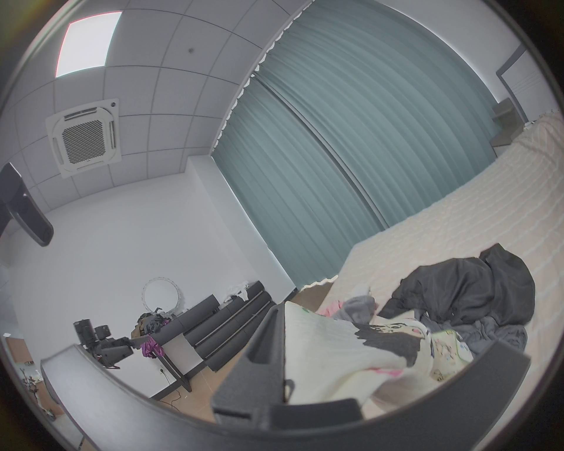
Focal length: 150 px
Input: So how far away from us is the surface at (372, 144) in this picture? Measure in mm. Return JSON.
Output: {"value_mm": 1169}
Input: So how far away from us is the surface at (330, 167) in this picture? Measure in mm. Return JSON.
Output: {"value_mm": 1484}
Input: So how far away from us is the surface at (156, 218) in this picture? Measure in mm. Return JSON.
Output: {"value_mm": 1866}
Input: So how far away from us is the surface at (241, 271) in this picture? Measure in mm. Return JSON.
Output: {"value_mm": 2259}
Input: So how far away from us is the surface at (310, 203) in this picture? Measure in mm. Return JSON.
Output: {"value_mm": 1767}
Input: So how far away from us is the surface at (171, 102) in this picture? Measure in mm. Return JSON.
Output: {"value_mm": 1283}
